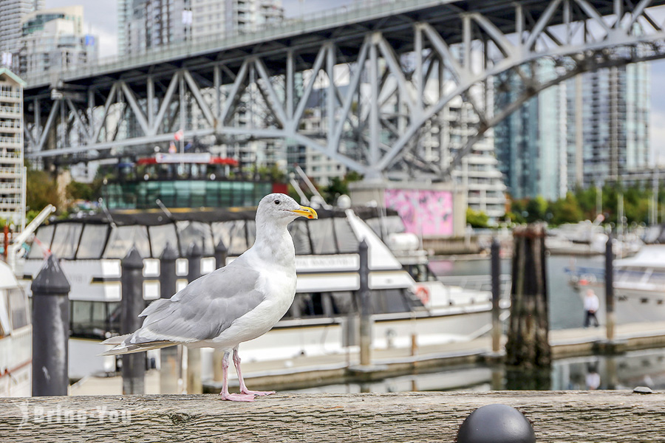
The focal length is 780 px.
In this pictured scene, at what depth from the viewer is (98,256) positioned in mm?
16047

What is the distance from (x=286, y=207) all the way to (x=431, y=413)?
116 cm

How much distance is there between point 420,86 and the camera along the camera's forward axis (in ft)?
140

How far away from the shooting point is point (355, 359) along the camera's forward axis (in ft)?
55.7

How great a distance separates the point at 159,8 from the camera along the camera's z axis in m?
14.6

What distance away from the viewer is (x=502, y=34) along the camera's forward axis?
41.8 meters

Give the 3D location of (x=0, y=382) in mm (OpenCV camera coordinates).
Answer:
(-3988, 1930, 9422)

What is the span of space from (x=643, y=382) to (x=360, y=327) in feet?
21.6

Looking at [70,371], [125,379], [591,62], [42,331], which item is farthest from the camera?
[591,62]

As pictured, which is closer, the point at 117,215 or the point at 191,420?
the point at 191,420

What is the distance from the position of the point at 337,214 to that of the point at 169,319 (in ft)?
48.7

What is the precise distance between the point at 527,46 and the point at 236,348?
36.3 m

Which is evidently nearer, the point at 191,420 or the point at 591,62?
the point at 191,420

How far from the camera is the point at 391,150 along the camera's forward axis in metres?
44.7

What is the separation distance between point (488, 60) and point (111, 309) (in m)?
31.5

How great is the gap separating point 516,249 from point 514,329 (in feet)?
5.80

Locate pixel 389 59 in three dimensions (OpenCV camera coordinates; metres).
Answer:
(3.17, -8.98, 43.47)

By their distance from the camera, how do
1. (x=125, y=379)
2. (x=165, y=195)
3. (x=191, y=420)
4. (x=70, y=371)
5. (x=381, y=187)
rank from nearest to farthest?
(x=191, y=420) → (x=125, y=379) → (x=70, y=371) → (x=165, y=195) → (x=381, y=187)

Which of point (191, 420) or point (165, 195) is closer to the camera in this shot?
point (191, 420)

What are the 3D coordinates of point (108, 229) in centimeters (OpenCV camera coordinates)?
(-466, 16, 1636)

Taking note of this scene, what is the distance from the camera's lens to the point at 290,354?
16.9 metres

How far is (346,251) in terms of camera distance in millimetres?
18141

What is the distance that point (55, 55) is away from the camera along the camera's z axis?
11.4 m
